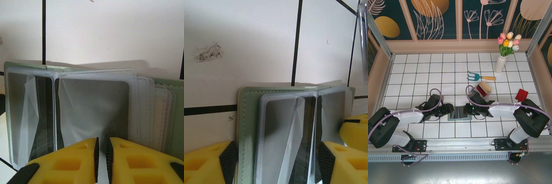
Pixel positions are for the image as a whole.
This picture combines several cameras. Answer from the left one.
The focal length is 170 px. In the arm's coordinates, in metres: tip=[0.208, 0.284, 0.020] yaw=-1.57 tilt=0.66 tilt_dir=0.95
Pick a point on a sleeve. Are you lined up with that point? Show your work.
Sleeve: at (92, 108)
Where the gripper would land if lowered vertically: (110, 141)
Offset right in the image ~ -0.013 m
Offset up in the image ~ 0.019 m
Image right, in the arm's axes = (cos(yaw), sin(yaw)) = (cos(-1.57), sin(-1.57)) = (0.001, -1.000)
Image up, in the arm's axes = (-sin(yaw), cos(yaw)) = (1.000, 0.001)
Move = offset right * image right + offset up * image up = -0.013 * (0.001, -1.000) + 0.019 * (1.000, 0.001) = (0.019, 0.013) m
New position = tip + move = (0.208, 0.284) + (0.019, 0.013) = (0.227, 0.297) m
Length of the move = sqrt(0.019**2 + 0.013**2) = 0.023 m
Lined up (within 0.02 m)? 0.023 >= 0.02, so no
